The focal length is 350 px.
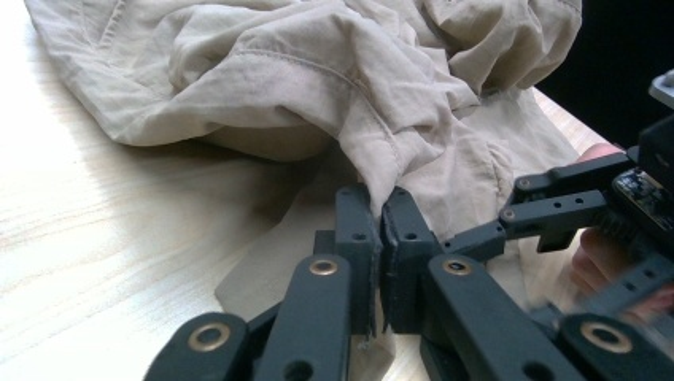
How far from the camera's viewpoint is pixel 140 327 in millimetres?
122

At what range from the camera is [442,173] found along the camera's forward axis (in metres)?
0.162

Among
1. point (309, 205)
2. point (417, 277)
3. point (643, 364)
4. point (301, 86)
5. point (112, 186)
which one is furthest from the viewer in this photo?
point (309, 205)

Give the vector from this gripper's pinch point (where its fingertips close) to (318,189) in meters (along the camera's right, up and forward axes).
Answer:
(-0.020, 0.008, 0.089)

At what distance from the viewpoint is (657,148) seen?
0.515 ft

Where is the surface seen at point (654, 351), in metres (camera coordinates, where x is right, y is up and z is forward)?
(0.048, -0.024, 0.052)

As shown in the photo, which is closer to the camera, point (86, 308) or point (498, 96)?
point (86, 308)

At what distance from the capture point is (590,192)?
0.175m

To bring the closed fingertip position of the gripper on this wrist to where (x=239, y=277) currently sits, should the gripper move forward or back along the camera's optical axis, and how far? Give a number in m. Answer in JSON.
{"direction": "forward", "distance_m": 0.032}

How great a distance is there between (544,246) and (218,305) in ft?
0.605

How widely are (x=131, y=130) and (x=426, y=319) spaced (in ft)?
0.495

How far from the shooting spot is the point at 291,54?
0.357ft

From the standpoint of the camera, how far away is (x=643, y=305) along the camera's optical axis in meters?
0.124

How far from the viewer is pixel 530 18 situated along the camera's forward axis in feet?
1.021

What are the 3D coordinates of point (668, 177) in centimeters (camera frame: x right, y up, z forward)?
(15.1, 0.6, 15.6)

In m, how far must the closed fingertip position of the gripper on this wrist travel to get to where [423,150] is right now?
0.029

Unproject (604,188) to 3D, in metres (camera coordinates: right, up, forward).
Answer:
(0.145, 0.001, 0.185)

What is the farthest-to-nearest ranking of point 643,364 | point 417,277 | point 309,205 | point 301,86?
point 309,205, point 301,86, point 417,277, point 643,364

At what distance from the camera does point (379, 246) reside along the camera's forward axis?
3.38 inches

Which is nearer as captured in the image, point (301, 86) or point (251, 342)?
point (251, 342)

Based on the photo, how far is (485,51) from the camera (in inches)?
13.16

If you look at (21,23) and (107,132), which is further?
(21,23)

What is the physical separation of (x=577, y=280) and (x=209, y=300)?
238 mm

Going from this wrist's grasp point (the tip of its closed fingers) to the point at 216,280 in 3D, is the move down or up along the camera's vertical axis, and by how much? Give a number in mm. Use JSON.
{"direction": "down", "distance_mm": 30}

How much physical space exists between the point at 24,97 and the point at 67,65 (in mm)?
25

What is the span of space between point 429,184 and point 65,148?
0.165 metres

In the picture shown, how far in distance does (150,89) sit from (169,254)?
0.097 meters
